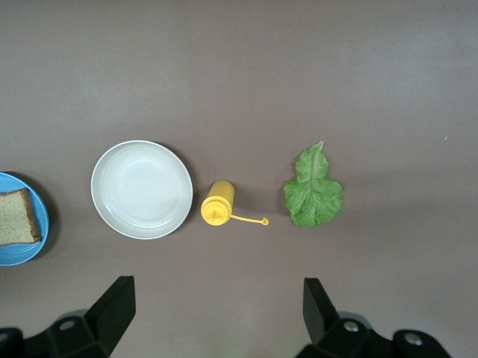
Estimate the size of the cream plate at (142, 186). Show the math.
Actual size ≈ 19.7 cm
Opposite edges: (91, 189), (192, 189)
Apparent size = 192 - 91 = 101 px
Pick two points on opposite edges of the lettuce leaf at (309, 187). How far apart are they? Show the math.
Actual size ≈ 13.8 cm
Opposite edges: (298, 160), (324, 222)
Apparent size = sqrt((324 - 298)^2 + (222 - 160)^2) = 67 px
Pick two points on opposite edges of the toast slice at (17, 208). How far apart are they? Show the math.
Actual size ≈ 11.0 cm
Opposite edges: (16, 190), (20, 243)
Apparent size = sqrt((20 - 16)^2 + (243 - 190)^2) = 53 px
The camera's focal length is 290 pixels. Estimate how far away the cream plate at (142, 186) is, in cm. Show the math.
Distance = focal length * actual size / apparent size = 290 * 19.7 / 101 = 56.6 cm
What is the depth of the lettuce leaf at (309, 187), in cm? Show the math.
Distance = focal length * actual size / apparent size = 290 * 13.8 / 67 = 59.7 cm
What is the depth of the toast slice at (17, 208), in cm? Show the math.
Distance = focal length * actual size / apparent size = 290 * 11.0 / 53 = 60.2 cm
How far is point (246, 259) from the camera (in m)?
0.61
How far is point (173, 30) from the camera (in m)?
0.53
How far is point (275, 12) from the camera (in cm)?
51.8
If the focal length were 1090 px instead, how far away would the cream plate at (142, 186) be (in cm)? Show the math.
Distance = focal length * actual size / apparent size = 1090 * 19.7 / 101 = 212.6 cm
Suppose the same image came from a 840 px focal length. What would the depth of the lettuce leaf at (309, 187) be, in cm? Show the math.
Distance = focal length * actual size / apparent size = 840 * 13.8 / 67 = 173.0 cm
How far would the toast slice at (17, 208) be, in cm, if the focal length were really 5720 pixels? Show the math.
Distance = focal length * actual size / apparent size = 5720 * 11.0 / 53 = 1187.2 cm
